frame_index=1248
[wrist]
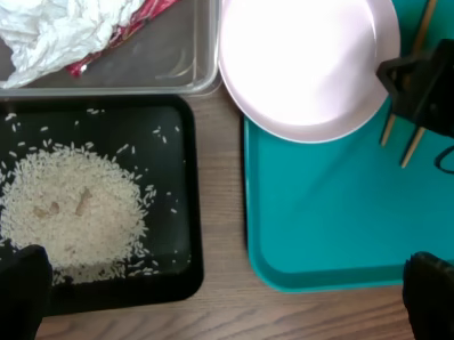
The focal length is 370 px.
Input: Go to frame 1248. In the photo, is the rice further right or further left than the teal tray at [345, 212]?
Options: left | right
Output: left
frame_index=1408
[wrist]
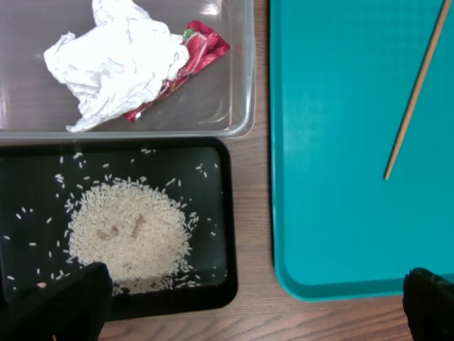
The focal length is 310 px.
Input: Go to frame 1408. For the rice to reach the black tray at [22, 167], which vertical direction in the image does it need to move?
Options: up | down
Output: up
